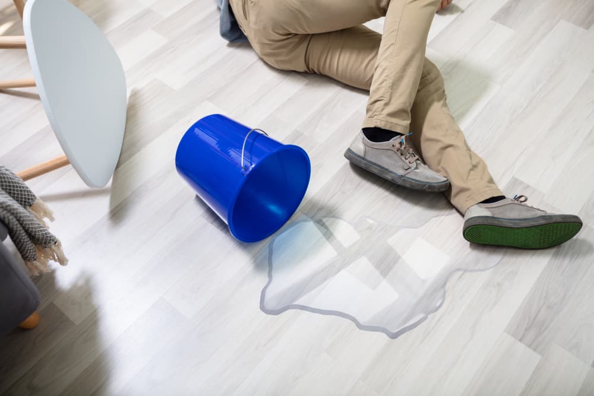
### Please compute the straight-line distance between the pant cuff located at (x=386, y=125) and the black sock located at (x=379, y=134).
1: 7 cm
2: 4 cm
2

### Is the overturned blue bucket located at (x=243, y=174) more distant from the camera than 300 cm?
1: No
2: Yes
1

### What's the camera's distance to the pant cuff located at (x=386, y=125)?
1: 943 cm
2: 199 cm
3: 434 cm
2

